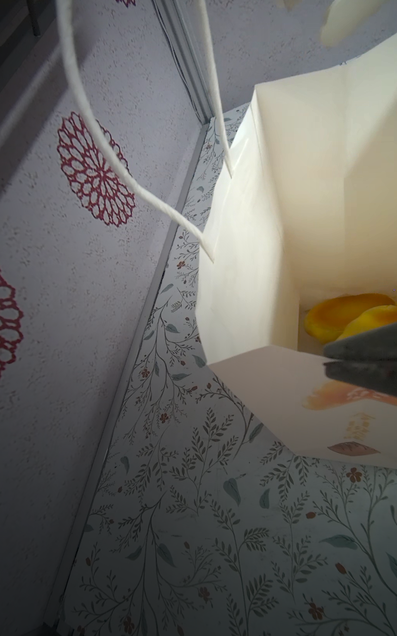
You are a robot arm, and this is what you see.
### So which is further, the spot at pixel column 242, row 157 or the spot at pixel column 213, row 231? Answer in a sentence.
That would be the spot at pixel column 242, row 157.

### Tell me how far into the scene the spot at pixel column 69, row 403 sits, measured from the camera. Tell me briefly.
15.9 inches from the camera.

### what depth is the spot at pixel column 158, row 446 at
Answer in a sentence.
It's roughly 14.8 inches from the lens.

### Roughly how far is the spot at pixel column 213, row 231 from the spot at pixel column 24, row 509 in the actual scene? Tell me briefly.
About 17.0 inches.

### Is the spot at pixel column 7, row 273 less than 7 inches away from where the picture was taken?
no

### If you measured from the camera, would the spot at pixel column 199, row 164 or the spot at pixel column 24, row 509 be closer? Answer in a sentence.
It looks like the spot at pixel column 24, row 509 is nearer.

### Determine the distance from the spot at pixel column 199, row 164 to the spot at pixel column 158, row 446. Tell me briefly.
About 26.7 inches.

